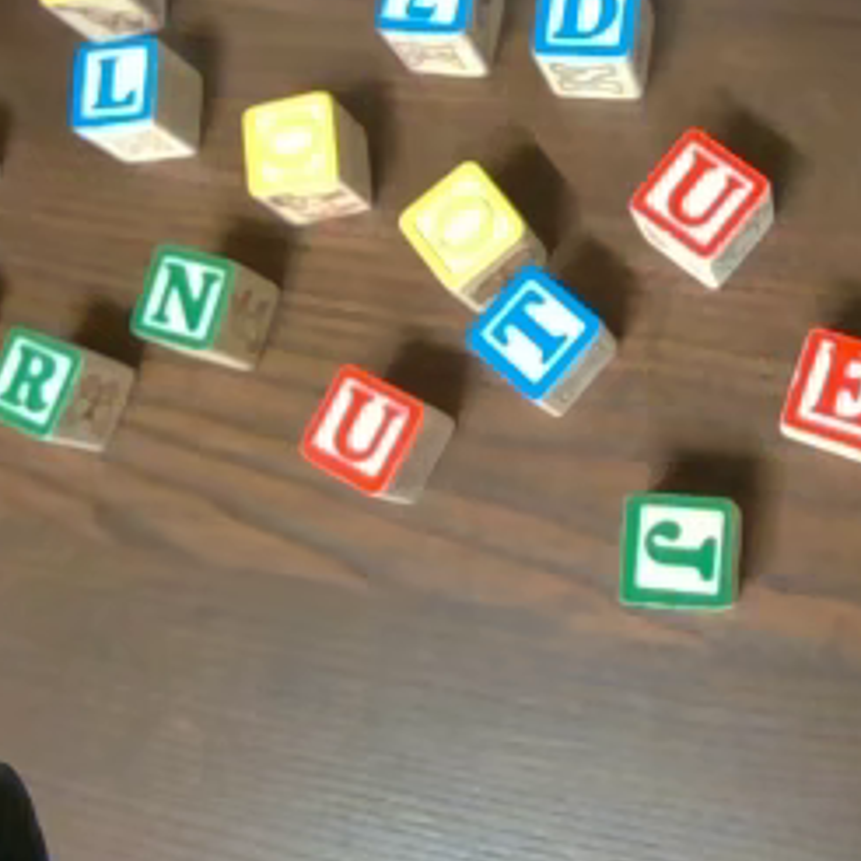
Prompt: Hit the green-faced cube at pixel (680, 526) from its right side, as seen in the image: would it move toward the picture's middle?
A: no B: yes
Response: B

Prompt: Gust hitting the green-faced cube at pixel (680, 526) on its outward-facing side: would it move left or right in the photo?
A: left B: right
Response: A

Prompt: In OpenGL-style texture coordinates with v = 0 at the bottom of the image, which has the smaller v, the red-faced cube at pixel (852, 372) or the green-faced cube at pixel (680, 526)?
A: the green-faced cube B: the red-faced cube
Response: A

